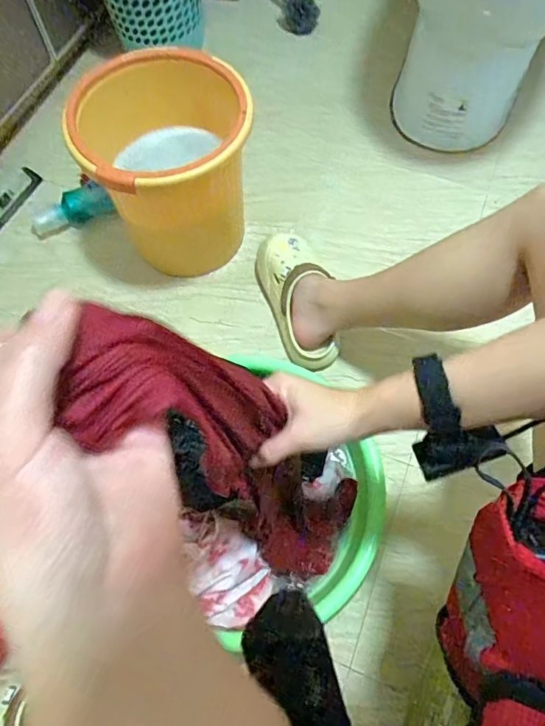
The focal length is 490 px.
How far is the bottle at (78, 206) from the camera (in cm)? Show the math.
Endpoints: (32, 230), (112, 200)
Actual size ≈ 16.2 cm
Size in pixels = √((112 − 32)² + (230 − 200)²) = 85 px
Distance from the camera = focal length × actual size ÷ size in pixels = 490 × 16.2 ÷ 85 = 93.4 cm
